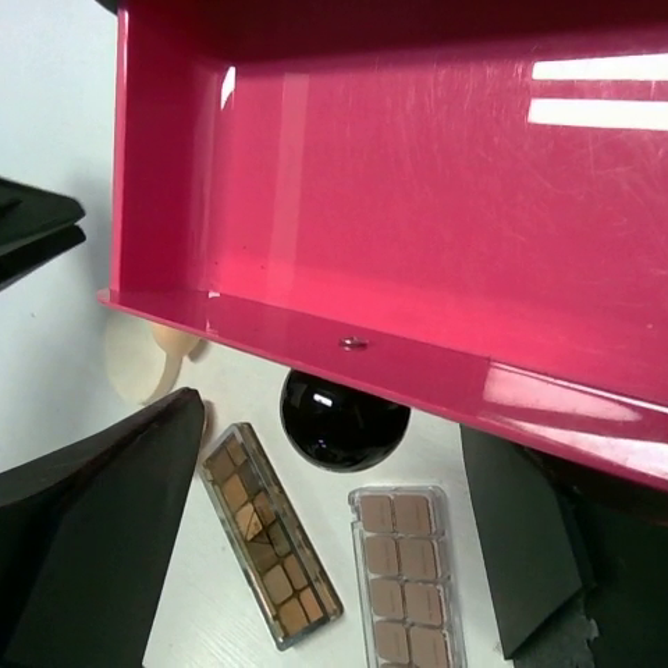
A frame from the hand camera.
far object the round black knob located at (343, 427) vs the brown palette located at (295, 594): the brown palette
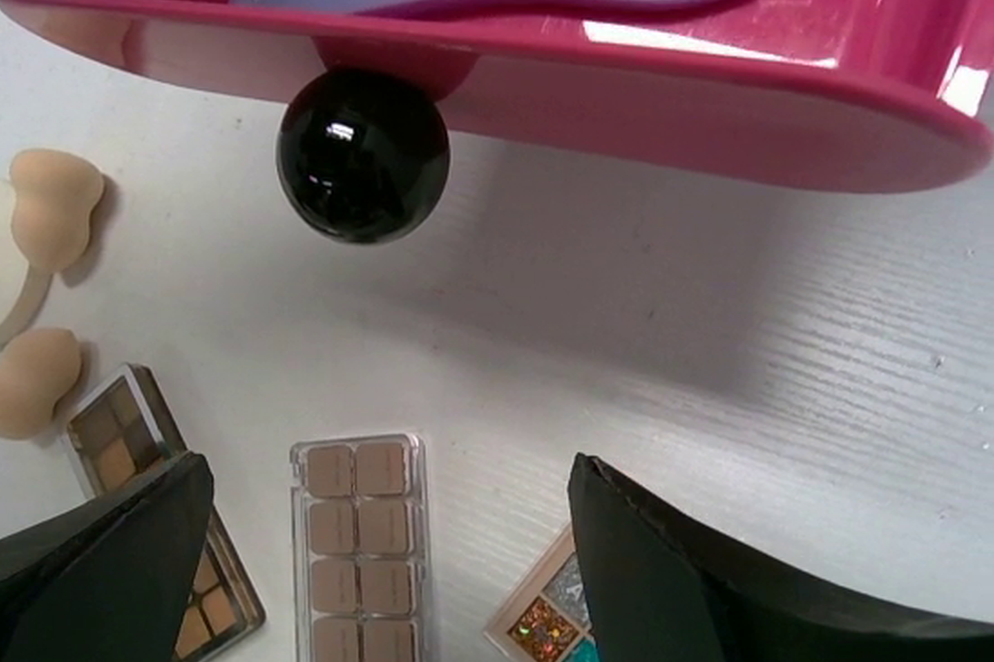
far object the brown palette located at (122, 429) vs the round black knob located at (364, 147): the brown palette
